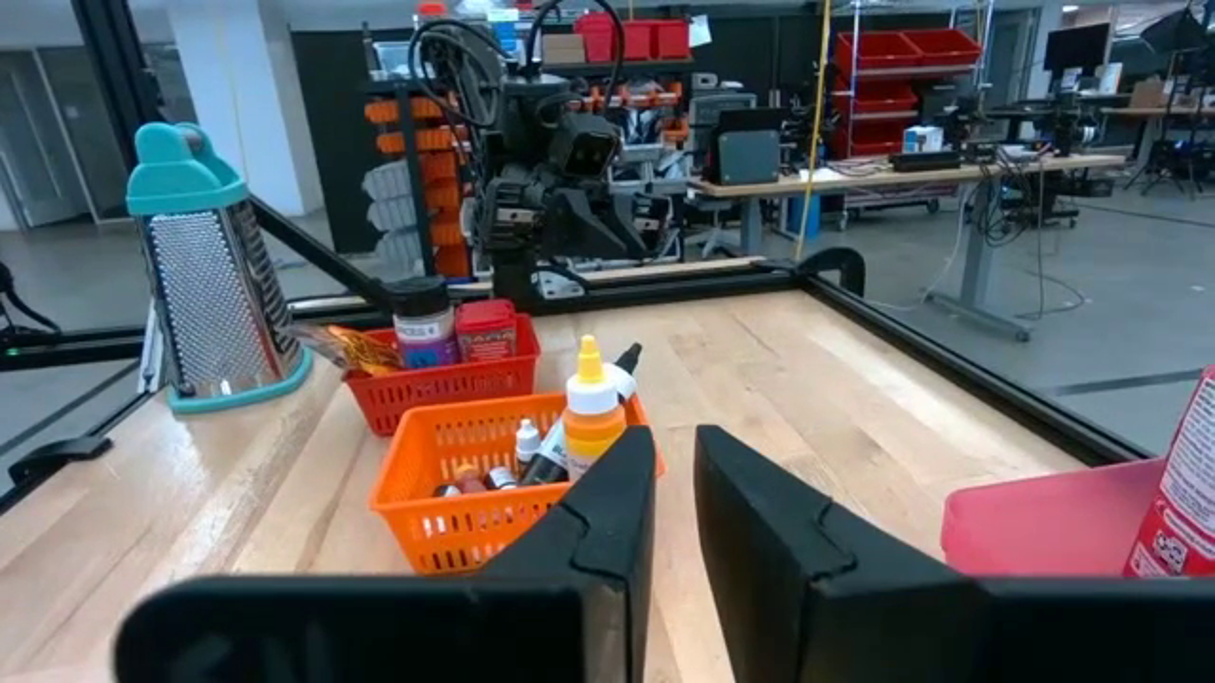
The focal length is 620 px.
If the robot clears objects from left to right in the image, which does it pick first, the grater or the yellow cap located at 589,353? -> the grater
If I tell someone to run a cable straight from the camera to one object, which needs less cable, the yellow cap located at 589,353 or the grater? -> the yellow cap
If the grater is to end up where the yellow cap located at 589,353 is now, must it go left or right in the camera view? -> right
Which of the grater or the yellow cap located at 589,353 would a ball rolled straight from the camera at constant speed take longer to hit, if aimed at each in turn? -> the grater
